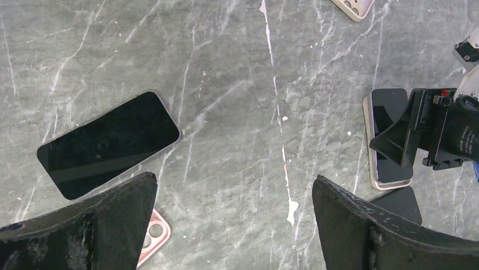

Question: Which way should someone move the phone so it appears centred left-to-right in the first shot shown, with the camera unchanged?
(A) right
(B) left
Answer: A

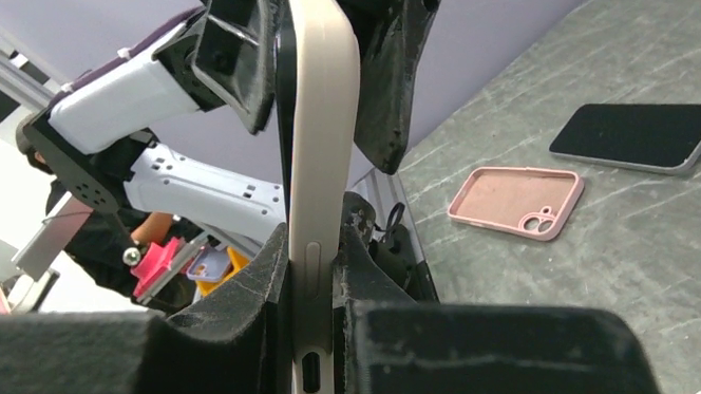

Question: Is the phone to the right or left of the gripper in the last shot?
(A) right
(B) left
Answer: A

